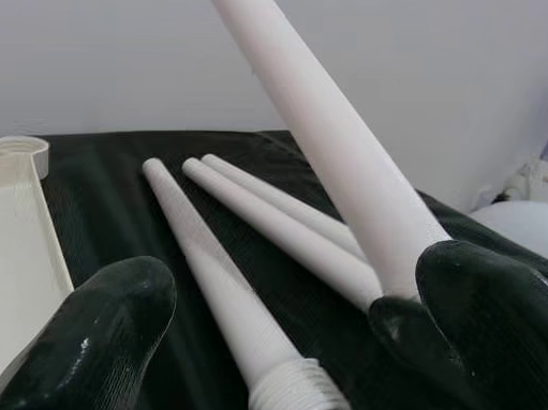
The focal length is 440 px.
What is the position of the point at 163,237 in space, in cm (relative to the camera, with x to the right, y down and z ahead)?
(-9.7, 2.8, 37.9)

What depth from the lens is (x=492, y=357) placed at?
7.3 cm

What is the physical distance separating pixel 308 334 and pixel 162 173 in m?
0.238

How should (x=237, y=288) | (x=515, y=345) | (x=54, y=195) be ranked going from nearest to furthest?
(x=515, y=345) → (x=237, y=288) → (x=54, y=195)

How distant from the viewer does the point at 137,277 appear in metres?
0.082

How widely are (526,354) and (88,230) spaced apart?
35.9 cm

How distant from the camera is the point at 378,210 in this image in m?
0.191

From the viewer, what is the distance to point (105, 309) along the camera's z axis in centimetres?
6.8

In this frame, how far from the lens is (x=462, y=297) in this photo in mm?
83

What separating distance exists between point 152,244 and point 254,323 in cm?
14.2

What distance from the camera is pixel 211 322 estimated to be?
0.959ft

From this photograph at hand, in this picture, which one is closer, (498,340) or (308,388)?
(498,340)

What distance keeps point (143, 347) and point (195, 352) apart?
0.661 ft

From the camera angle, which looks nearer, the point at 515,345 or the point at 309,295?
the point at 515,345

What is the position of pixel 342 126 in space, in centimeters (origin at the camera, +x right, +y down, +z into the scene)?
(3.4, -3.8, 21.4)

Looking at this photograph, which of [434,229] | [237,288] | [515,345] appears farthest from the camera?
[237,288]

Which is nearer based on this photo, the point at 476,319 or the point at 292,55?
the point at 476,319

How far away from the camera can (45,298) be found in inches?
10.67

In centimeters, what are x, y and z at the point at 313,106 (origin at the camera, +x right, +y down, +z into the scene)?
(2.0, -5.0, 22.2)

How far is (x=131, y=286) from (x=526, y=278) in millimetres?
68

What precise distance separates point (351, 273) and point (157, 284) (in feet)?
0.833

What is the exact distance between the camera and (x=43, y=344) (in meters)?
0.062

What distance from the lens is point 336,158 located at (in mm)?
208
